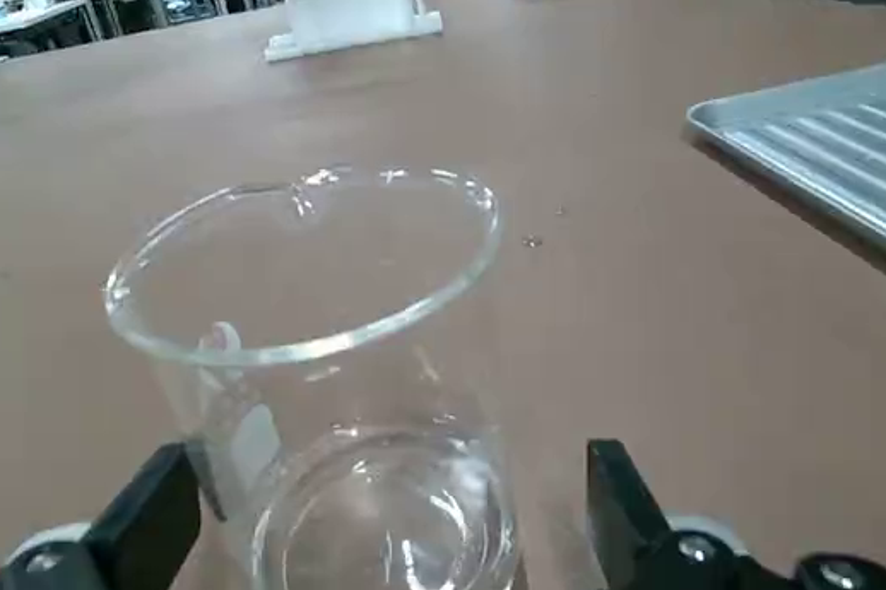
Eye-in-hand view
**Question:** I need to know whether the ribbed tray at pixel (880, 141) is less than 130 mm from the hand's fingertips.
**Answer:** nope

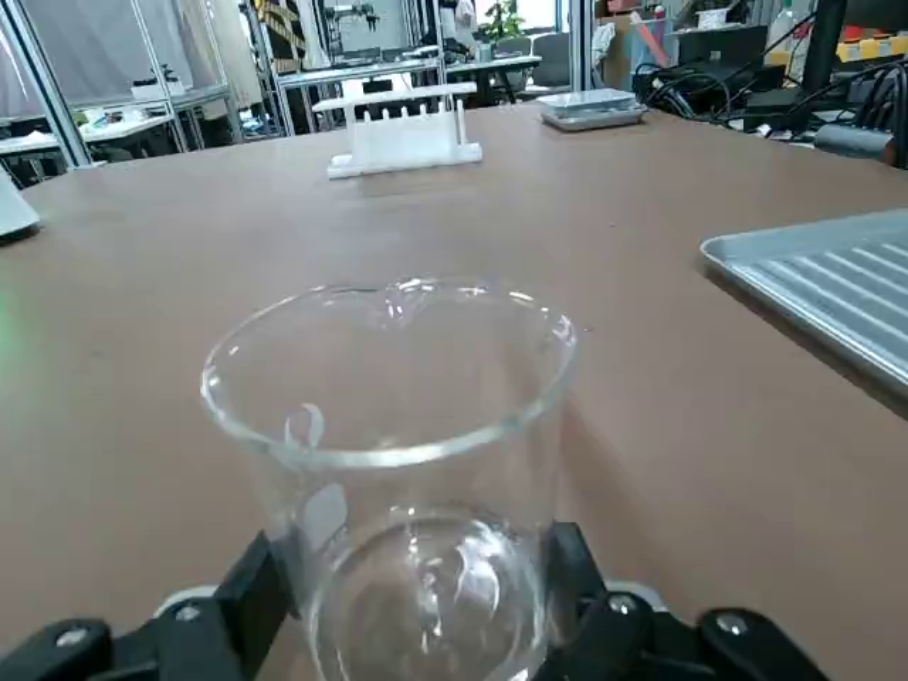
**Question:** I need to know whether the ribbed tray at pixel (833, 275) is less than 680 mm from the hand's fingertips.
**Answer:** yep

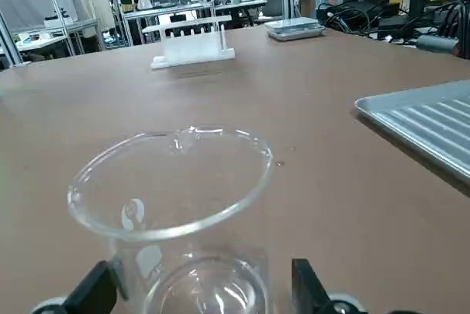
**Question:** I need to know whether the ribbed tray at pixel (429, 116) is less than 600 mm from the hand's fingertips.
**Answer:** yep

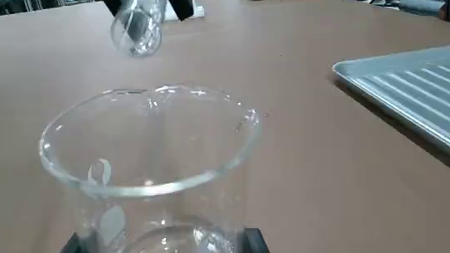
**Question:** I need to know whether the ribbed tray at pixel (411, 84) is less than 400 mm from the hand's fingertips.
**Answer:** yep

